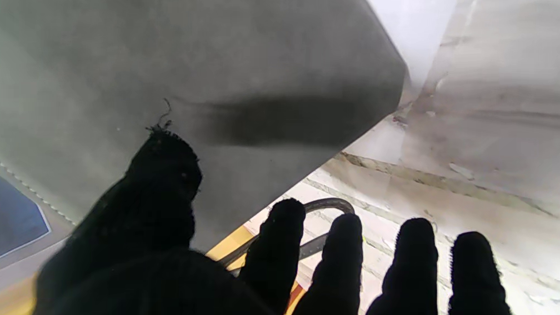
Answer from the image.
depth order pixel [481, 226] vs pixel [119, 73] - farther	Pixel [481, 226]
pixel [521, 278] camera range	15cm
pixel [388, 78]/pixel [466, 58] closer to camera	Pixel [466, 58]
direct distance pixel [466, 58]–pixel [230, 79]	10cm
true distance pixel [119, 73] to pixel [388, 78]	11cm
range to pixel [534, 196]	12cm
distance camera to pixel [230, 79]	13cm
